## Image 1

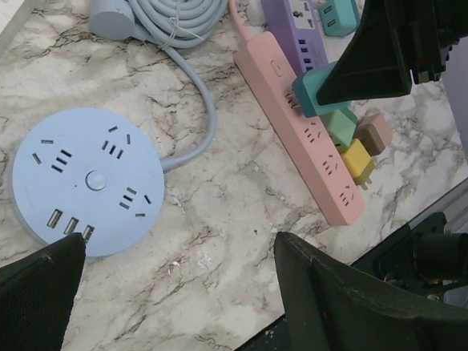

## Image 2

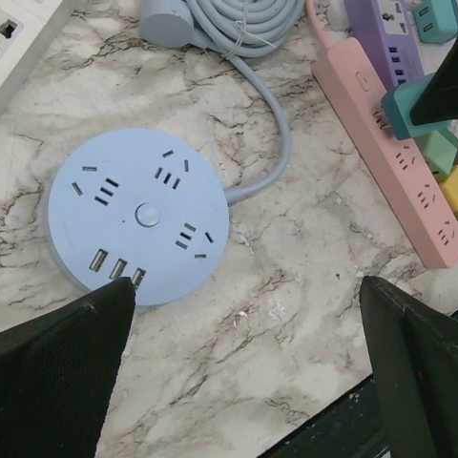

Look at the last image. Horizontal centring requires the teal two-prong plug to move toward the left.
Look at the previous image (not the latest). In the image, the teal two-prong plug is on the right.
